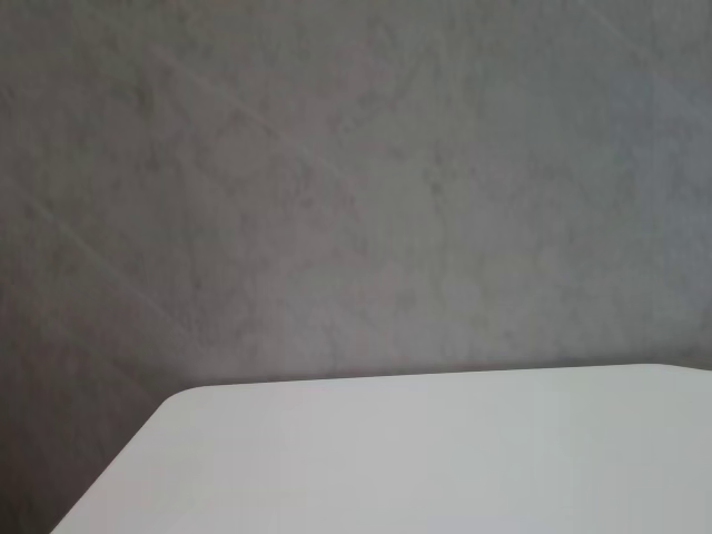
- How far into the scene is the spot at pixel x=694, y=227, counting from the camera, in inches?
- The spot at pixel x=694, y=227 sits about 20 in away.
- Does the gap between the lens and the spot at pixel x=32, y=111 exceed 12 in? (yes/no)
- Yes
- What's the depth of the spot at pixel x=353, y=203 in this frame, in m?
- It's roughly 0.51 m from the lens.
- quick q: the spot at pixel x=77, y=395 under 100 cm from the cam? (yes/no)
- Yes
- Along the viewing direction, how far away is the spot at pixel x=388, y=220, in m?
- The spot at pixel x=388, y=220 sits about 0.51 m away.
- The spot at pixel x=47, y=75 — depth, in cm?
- That's 49 cm.
